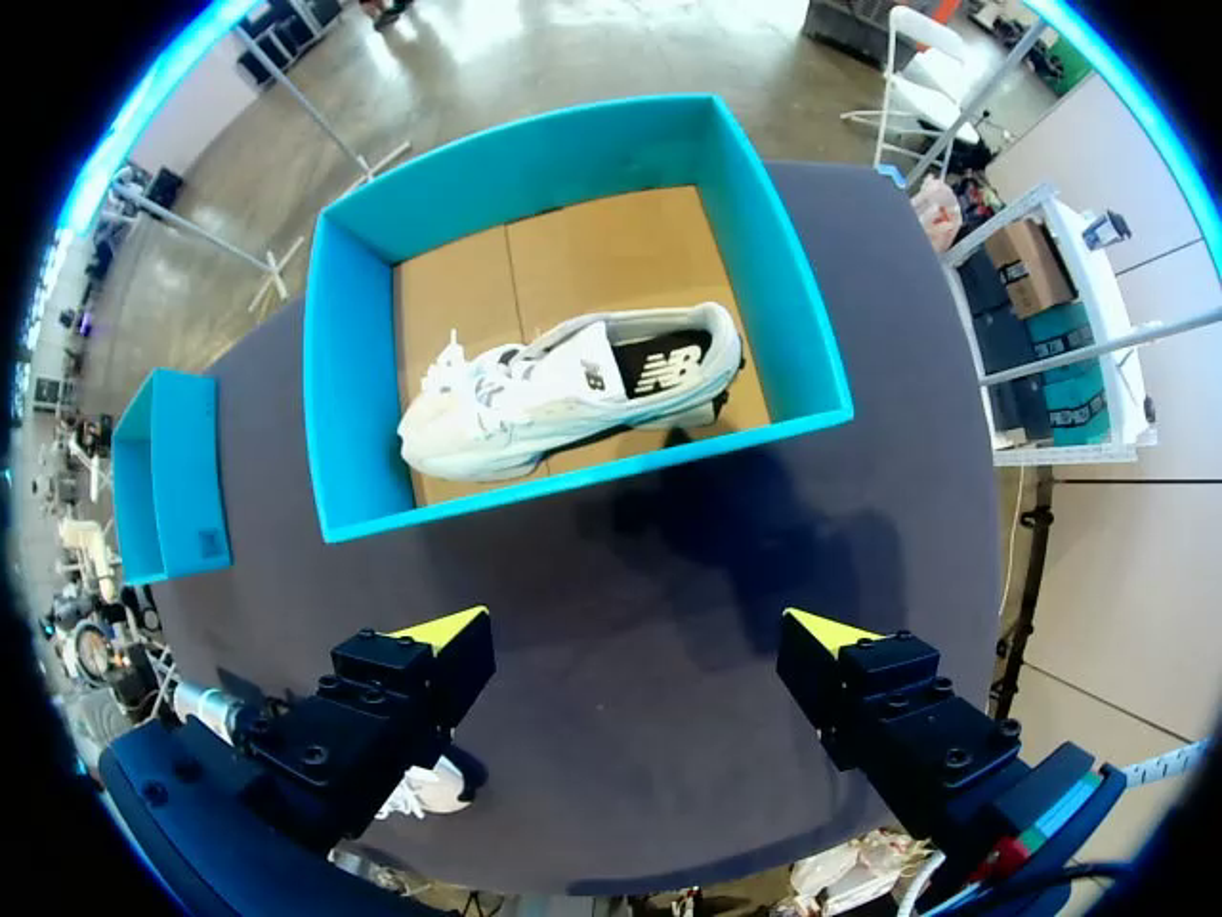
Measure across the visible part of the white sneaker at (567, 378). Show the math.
Actual span ≈ 8.3 cm
Edges: (558, 326), (579, 442)
Span in pixels = √((579 − 558)² + (442 − 326)²) = 118 px
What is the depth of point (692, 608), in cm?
36.3
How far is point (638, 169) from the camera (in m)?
0.321
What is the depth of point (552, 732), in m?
0.362
